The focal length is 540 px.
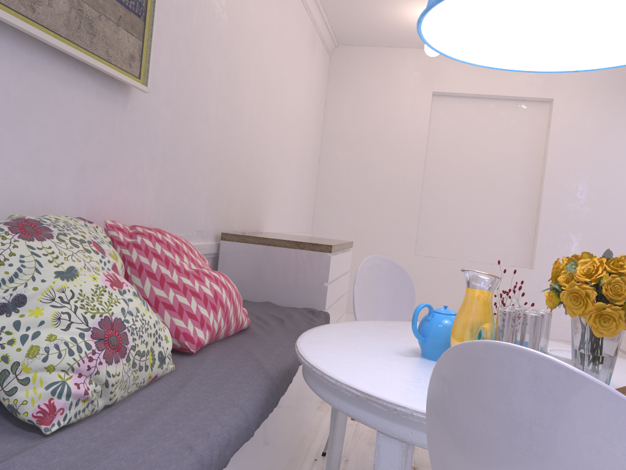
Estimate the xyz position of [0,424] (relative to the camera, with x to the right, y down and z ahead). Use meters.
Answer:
(-0.65, 0.40, 1.13)

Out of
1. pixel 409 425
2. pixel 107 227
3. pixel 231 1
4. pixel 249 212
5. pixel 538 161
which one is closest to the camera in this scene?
pixel 409 425

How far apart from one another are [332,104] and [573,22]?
15.8ft

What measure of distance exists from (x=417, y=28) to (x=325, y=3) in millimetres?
4099

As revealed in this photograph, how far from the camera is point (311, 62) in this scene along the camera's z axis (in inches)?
203

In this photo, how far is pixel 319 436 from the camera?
8.06 feet

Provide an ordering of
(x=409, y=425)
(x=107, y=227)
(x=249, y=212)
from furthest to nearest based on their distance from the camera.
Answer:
(x=249, y=212) > (x=107, y=227) > (x=409, y=425)

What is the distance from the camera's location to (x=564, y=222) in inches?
221

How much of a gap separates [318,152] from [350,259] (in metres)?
2.26

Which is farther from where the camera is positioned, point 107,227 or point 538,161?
point 538,161

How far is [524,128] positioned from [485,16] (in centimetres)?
485

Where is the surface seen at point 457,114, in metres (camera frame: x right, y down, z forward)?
(1.58, -1.31, 5.92)

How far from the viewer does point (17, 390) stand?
1.10 meters

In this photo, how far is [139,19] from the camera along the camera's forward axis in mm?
1994

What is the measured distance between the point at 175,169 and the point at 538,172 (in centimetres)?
444

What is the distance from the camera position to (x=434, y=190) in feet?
19.6

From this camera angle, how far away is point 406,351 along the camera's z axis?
60.8 inches

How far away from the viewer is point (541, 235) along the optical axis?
5.64m

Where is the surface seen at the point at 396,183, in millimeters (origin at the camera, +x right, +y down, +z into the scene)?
(911, -557, 5920)

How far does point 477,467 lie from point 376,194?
5.29m

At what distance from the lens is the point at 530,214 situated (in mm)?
5794

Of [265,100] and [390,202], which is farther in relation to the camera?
[390,202]

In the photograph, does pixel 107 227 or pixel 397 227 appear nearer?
pixel 107 227
